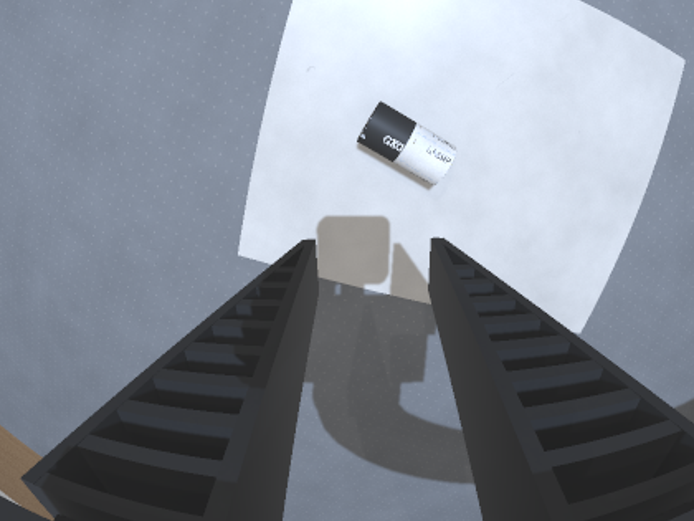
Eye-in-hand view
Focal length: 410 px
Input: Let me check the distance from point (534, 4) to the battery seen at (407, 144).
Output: 0.119 m.
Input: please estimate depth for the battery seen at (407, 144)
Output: 0.203 m.
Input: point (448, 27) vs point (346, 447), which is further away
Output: Point (346, 447).
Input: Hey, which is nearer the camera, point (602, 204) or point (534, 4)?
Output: Point (534, 4).
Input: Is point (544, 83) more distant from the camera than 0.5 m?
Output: No.
